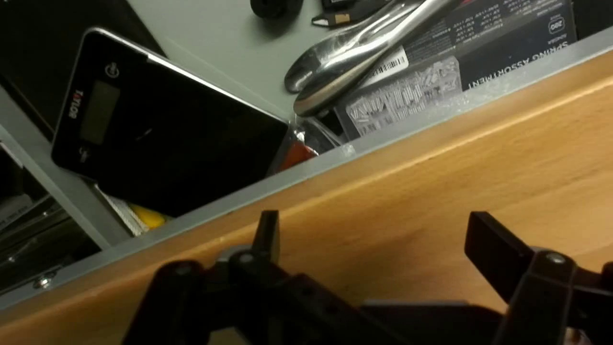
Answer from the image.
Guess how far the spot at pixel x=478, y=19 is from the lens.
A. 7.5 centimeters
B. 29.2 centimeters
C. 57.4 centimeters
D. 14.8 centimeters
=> B
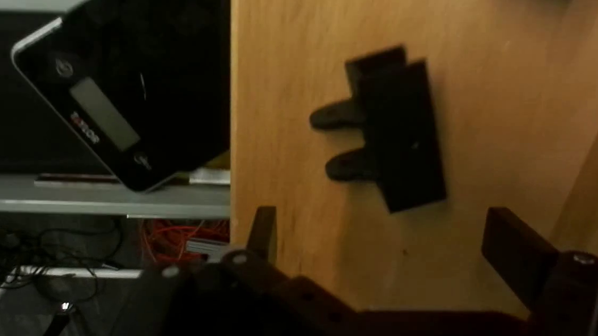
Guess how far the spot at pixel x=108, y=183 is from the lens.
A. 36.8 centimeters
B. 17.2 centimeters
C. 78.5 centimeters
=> A
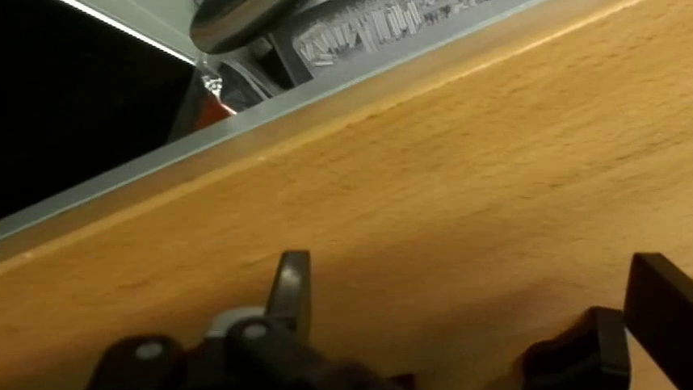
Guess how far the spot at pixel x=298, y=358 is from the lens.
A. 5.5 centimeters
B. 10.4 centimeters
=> B
